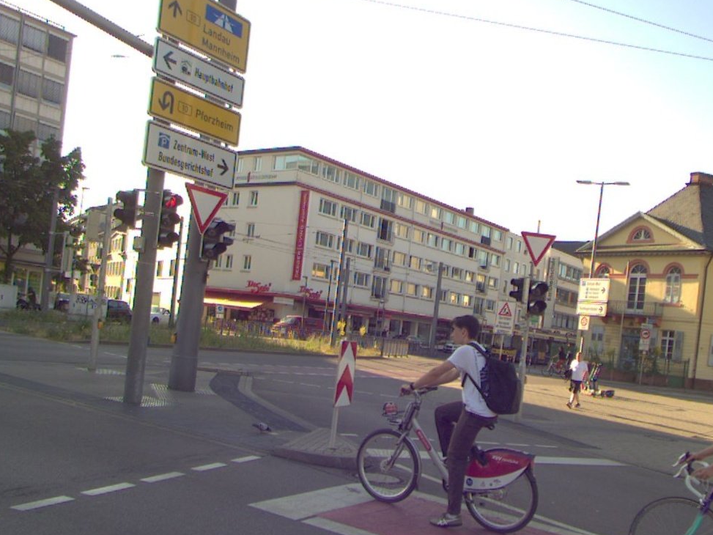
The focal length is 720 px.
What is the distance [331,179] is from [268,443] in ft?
195

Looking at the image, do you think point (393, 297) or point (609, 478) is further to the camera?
point (393, 297)

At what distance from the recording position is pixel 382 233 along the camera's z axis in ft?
259

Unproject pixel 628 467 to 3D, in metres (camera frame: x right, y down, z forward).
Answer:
(4.39, 3.09, 11.36)

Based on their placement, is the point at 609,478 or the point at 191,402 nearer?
the point at 609,478

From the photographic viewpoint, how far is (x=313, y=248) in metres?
65.3

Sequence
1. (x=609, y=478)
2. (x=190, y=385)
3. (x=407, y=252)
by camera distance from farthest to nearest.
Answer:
(x=407, y=252) → (x=190, y=385) → (x=609, y=478)

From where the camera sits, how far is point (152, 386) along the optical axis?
13.9m

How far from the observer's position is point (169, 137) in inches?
439

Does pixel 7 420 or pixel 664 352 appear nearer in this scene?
pixel 7 420

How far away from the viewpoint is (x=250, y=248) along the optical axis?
216 ft

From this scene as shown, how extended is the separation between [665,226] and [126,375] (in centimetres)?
4364

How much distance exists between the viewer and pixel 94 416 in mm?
9518

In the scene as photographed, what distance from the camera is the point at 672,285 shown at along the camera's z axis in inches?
1916

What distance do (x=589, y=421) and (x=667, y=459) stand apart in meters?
6.05

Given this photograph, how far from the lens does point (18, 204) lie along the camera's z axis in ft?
150

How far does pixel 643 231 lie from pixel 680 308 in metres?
6.29

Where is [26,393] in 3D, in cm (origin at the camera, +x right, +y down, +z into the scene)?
(-493, 183, 1080)

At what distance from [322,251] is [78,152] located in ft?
78.1

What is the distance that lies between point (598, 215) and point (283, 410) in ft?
74.5

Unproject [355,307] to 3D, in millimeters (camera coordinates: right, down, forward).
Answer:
(-40, 3689, 67710)

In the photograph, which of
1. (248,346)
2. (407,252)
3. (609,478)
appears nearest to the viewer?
(609,478)

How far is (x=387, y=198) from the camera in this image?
7427 centimetres
